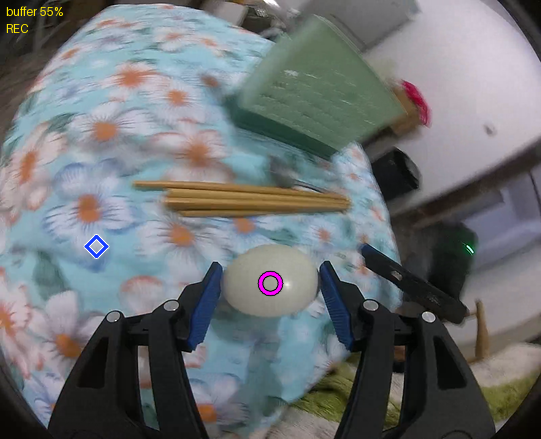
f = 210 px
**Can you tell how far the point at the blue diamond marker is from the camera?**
8.5 cm.

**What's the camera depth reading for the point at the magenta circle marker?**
10.0 cm.

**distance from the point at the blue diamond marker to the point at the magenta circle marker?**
10.1 cm.

